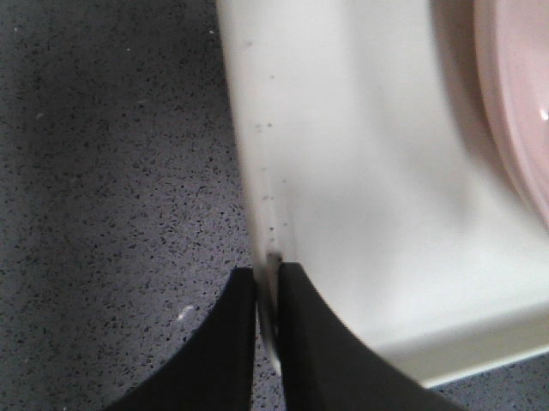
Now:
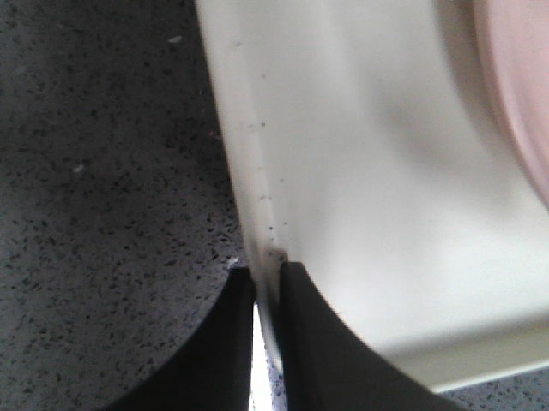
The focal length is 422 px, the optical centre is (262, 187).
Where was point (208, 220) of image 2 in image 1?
[160, 218]
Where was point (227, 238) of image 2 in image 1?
[173, 231]
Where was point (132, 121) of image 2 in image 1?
[111, 150]
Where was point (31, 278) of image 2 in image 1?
[30, 257]
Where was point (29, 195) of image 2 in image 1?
[35, 198]
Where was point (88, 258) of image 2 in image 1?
[73, 243]
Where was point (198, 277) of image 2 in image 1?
[151, 258]
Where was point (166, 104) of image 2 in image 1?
[135, 140]
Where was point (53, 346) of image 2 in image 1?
[41, 309]
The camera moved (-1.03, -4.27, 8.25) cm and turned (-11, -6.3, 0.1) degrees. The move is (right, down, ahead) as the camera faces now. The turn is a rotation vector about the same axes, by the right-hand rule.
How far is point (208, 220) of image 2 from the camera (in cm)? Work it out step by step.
In image 1: (160, 218)
Lens distortion: small
Corrected for the turn = (160, 218) rotated by (11, 6.3, -0.1) degrees = (208, 137)
Disparity in y = 137 − 220 = -83 px
Pixels from centre = 137 − 187 = -50 px
Depth = (focal length × move down − pixels from centre × move ahead) ÷ disparity = (422 × (-4.27) − (-50) × 8.25) ÷ (-83) = (-1801.94 − (-412.5)) ÷ (-83) = -1389.44 ÷ (-83) = 16.7 cm
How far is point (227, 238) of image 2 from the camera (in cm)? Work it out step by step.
In image 1: (173, 231)
Lens distortion: small
Corrected for the turn = (173, 231) rotated by (11, 6.3, -0.1) degrees = (221, 150)
Disparity in y = 150 − 238 = -88 px
Pixels from centre = 150 − 187 = -37 px
Depth = (focal length × move down − pixels from centre × move ahead) ÷ disparity = (422 × (-4.27) − (-37) × 8.25) ÷ (-88) = (-1801.94 − (-305.25)) ÷ (-88) = -1496.69 ÷ (-88) = 17.0 cm
